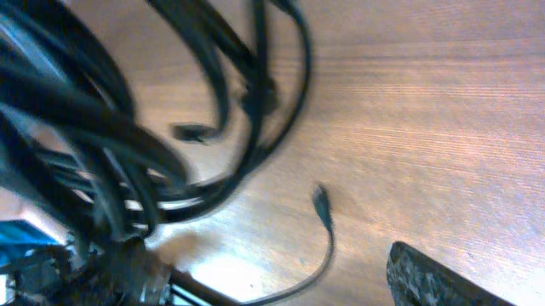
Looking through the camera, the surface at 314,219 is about thirty-three centimetres away.
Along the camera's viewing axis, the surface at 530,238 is twenty-three centimetres out.
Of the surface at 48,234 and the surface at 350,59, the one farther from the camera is the surface at 48,234.
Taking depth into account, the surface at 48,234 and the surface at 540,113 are ninety-four centimetres apart.
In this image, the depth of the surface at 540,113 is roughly twenty-four centimetres.
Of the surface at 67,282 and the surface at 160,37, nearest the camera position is the surface at 67,282.
